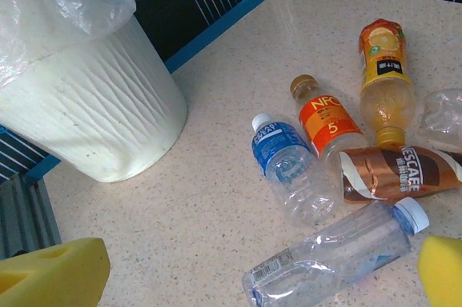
Input: If the orange juice bottle at (384, 69) were moved farther out on its current side of the gripper, which way would it go in the image, right or left?
A: left B: right
Output: B
Input: If a divider is placed between the orange juice bottle at (384, 69) and the blue-labelled bottle at (280, 153), on which side of it in the image does the blue-labelled bottle at (280, 153) end up, left or right?
A: left B: right
Output: A
